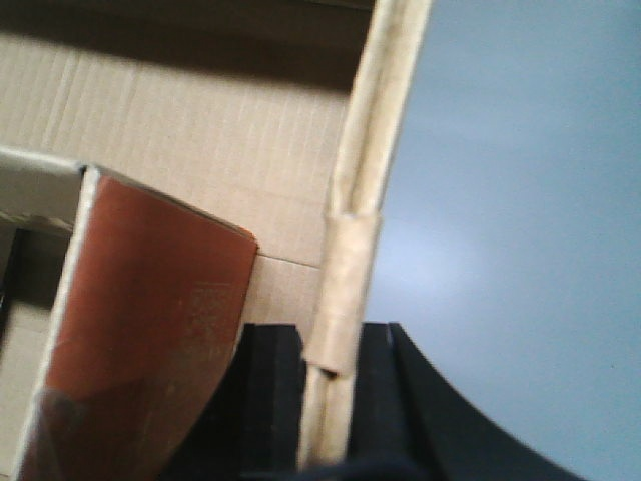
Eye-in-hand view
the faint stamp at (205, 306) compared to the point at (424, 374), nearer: the point at (424, 374)
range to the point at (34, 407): 0.12 m
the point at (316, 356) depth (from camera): 0.09 m
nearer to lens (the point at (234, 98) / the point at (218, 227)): the point at (218, 227)
